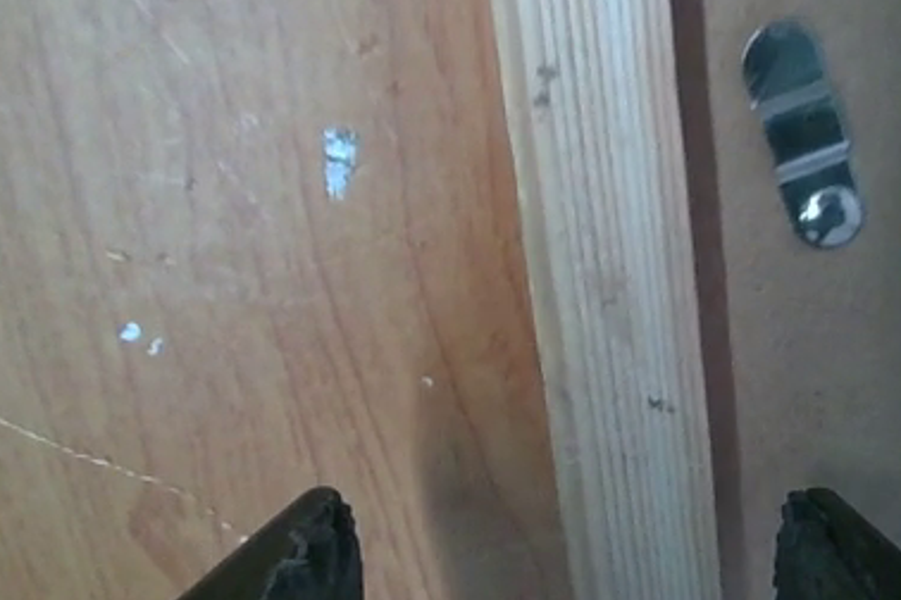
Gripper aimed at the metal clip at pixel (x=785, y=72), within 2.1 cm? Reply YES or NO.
NO.

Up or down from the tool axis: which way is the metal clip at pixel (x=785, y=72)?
up

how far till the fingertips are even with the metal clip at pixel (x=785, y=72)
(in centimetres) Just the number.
2.4

